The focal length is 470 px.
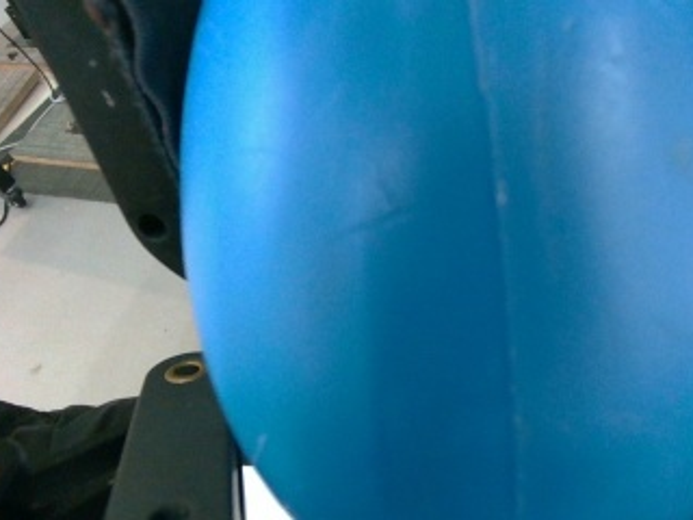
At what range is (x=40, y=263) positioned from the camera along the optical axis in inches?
49.71

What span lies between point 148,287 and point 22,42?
1.347 m

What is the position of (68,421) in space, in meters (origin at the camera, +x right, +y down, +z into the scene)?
(-0.232, 0.135, 0.416)

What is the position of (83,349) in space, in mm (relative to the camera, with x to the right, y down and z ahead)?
(-579, 199, 1097)

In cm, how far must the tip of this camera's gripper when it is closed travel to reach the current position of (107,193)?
146.5

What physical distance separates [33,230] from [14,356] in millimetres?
385

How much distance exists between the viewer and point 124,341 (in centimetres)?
110.1

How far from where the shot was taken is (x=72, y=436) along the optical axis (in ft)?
1.310

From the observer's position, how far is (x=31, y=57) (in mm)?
1825

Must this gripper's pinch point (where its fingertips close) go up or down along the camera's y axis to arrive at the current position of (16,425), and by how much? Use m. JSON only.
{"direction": "down", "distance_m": 0.130}

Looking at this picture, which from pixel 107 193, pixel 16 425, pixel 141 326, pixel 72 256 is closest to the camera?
pixel 16 425

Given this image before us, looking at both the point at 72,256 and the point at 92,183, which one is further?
the point at 92,183

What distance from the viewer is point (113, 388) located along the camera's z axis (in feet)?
3.381

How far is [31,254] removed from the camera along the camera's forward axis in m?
1.282

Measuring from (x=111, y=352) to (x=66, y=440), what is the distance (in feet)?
2.468

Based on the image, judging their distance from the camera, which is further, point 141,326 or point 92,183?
point 92,183

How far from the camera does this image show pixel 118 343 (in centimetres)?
109.8

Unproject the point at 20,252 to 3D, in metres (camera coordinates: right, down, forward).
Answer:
(-0.836, -0.020, 1.292)

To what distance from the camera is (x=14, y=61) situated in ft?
5.969

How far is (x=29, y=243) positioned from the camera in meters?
1.307

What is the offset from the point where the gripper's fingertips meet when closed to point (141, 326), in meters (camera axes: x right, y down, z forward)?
(-0.483, 0.144, 1.010)

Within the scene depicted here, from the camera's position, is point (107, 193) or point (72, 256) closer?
point (72, 256)

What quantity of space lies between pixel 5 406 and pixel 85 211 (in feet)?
3.449

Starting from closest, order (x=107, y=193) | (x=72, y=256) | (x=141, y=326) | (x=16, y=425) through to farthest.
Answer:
(x=16, y=425)
(x=141, y=326)
(x=72, y=256)
(x=107, y=193)

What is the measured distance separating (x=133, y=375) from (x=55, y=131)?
92.8cm

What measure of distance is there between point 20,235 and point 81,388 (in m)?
0.538
